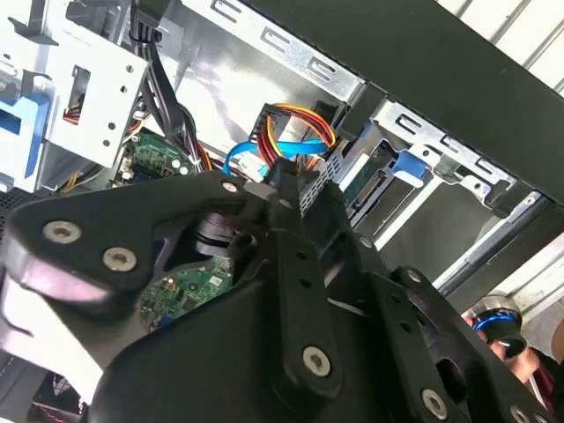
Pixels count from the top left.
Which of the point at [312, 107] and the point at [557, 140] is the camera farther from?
the point at [312, 107]
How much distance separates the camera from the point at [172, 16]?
25.3 cm
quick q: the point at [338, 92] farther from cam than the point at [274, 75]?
nope
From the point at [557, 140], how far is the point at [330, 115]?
16.8 cm
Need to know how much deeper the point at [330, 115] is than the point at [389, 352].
21.7 cm
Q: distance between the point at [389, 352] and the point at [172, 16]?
26.8 cm
